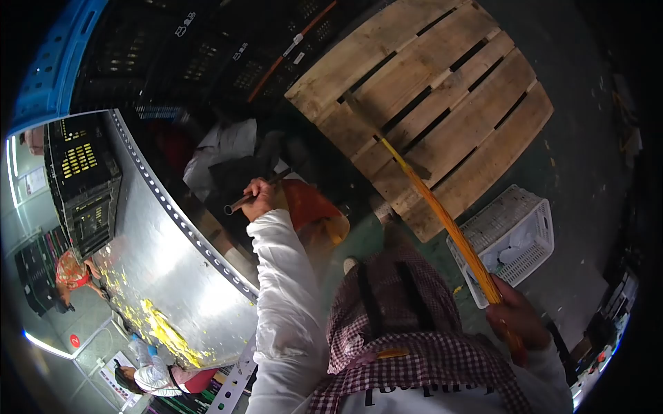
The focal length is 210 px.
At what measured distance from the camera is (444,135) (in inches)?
29.78

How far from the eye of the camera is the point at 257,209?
394 mm

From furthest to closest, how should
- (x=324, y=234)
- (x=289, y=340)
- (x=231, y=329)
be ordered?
(x=324, y=234) → (x=231, y=329) → (x=289, y=340)

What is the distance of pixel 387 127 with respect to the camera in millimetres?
805

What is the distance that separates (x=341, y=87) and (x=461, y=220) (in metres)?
0.87

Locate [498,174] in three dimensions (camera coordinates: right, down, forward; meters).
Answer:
(0.806, -0.135, 0.722)

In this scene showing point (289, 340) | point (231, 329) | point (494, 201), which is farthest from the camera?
point (494, 201)

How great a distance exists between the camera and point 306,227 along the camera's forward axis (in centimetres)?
70.9

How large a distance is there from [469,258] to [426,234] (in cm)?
64.2

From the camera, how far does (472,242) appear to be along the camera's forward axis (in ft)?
2.72

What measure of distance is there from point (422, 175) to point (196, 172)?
906 millimetres

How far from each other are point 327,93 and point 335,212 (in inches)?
21.46

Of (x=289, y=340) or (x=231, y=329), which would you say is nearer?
(x=289, y=340)

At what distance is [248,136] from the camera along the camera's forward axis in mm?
761

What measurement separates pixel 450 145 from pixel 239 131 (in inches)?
34.31

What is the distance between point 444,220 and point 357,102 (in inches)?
20.49

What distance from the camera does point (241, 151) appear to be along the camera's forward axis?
75.0 cm

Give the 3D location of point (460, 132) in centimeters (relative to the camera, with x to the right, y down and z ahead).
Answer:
(58.7, -30.3, 72.9)

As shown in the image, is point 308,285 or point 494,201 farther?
point 494,201

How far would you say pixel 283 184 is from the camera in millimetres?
729

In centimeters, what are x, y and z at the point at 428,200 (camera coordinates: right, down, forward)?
(25.5, -0.8, 47.0)

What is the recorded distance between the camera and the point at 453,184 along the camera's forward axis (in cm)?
82.0
